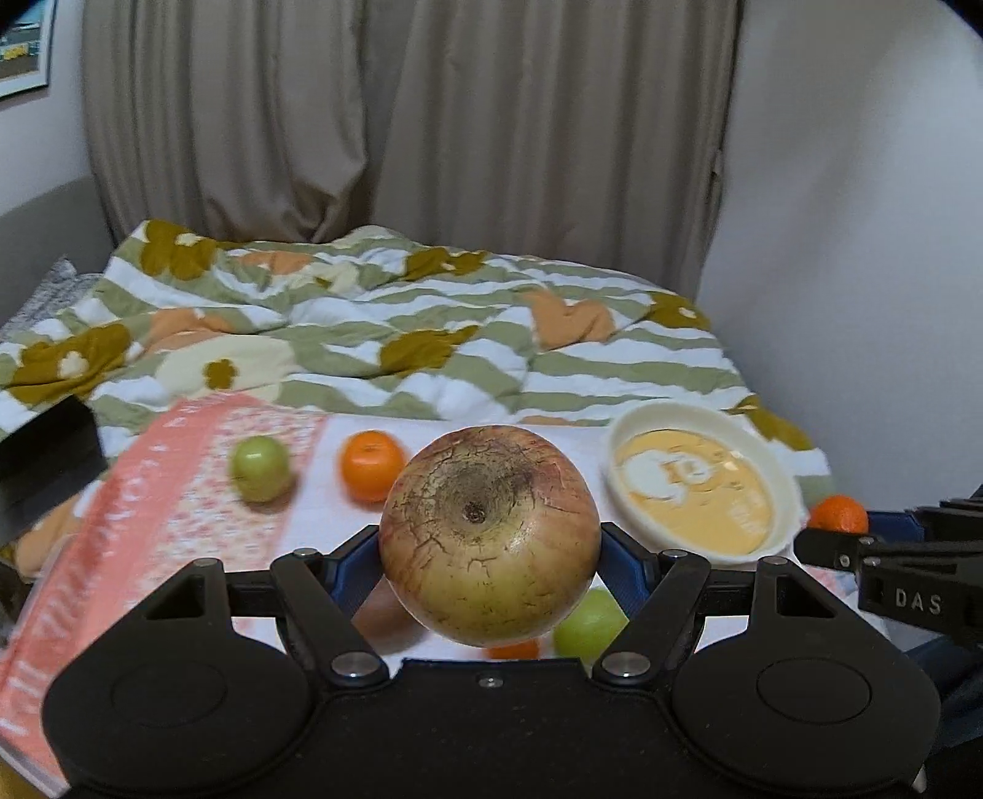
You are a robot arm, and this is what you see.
Input: Does the large apple measure less than 10 cm from side to side? Write 1 for yes and 0 for no.
Output: 1
Input: What is the distance between the camera and the large apple? I need it in centimeters.
Output: About 12 cm.
